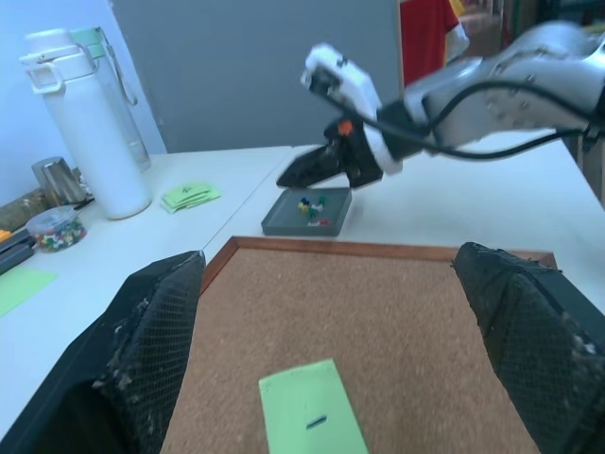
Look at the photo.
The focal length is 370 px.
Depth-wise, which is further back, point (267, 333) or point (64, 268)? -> point (64, 268)
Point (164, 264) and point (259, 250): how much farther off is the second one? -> around 0.302 meters
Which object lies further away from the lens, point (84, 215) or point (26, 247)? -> point (84, 215)
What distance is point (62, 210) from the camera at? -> around 0.529 meters
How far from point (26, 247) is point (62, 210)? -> around 0.067 meters
